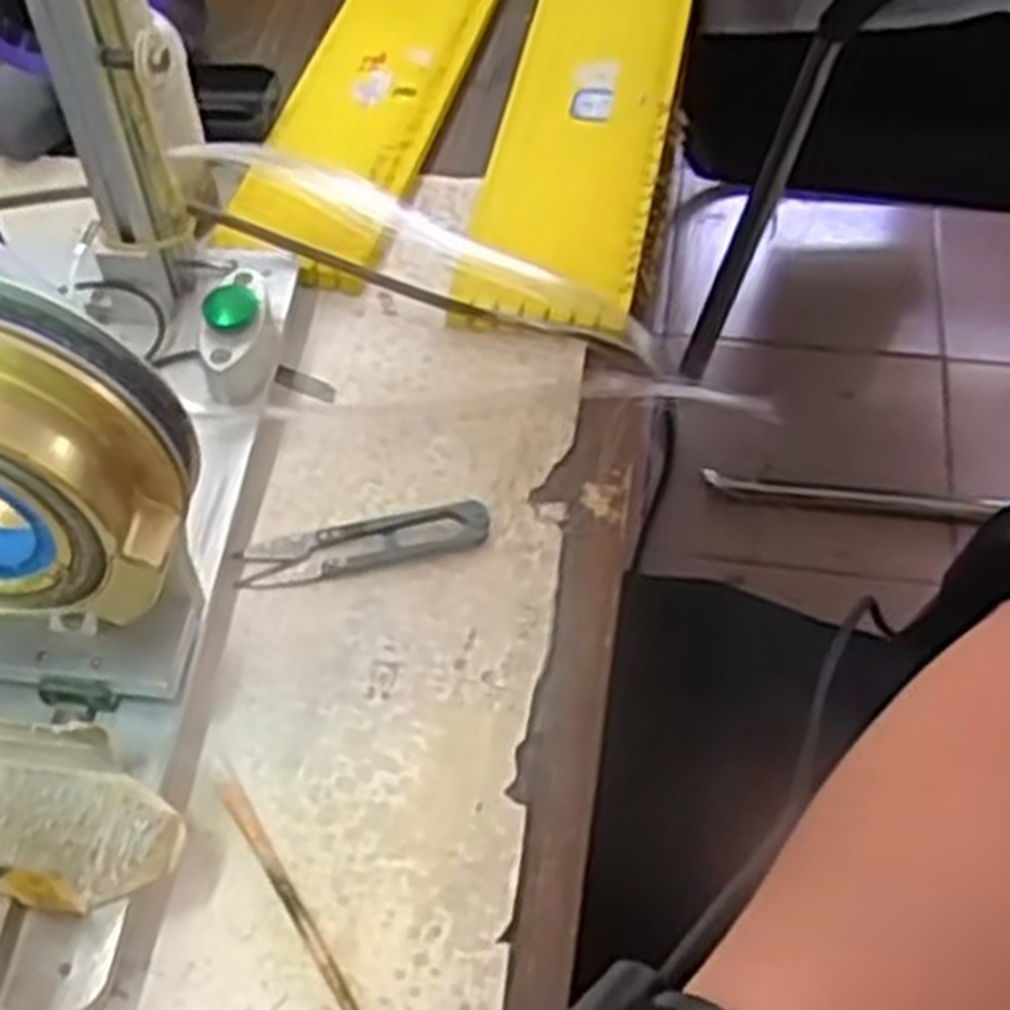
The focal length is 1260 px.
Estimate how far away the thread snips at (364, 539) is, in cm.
51.3
